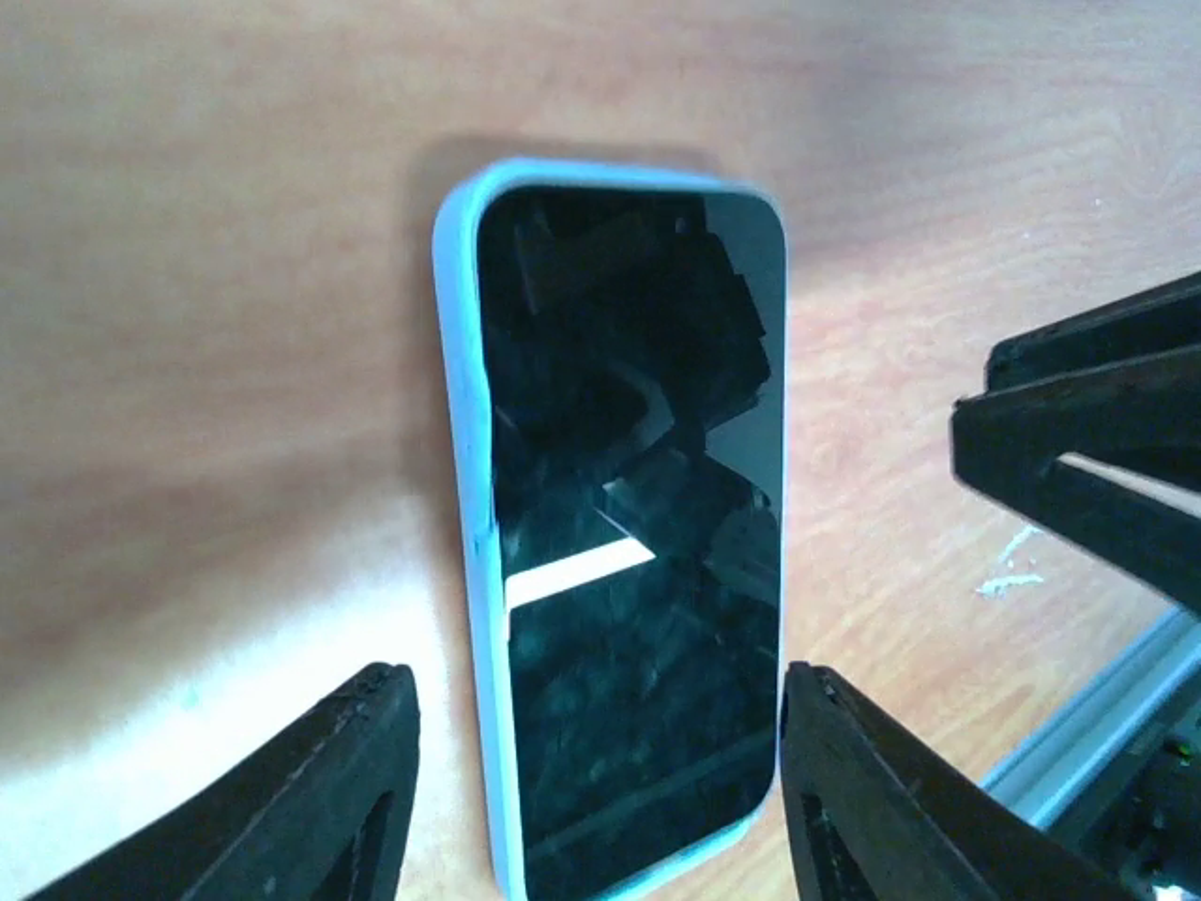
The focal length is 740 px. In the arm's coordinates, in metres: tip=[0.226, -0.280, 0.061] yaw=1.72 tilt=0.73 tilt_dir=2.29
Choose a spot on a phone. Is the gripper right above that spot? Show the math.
Phone: pixel (629, 526)
Going straight down, the gripper lands at: (429, 604)
Gap right in the image ~ 0.036 m
Gap up in the image ~ 0.014 m
Image right, in the arm's axes = (cos(yaw), sin(yaw)) = (cos(1.72), sin(1.72)) = (-0.149, 0.989)
Image up, in the arm's axes = (-sin(yaw), cos(yaw)) = (-0.989, -0.149)
Move = gap right * image right + gap up * image up = 0.036 * (-0.149, 0.989) + 0.014 * (-0.989, -0.149) = (-0.019, 0.034) m
Goal = tip + move = (0.226, -0.280) + (-0.019, 0.034) = (0.207, -0.246) m
Length of the move = sqrt((-0.019)**2 + 0.034**2) = 0.039 m
Lined up (within 0.02 m)? 0.039 >= 0.02, so no
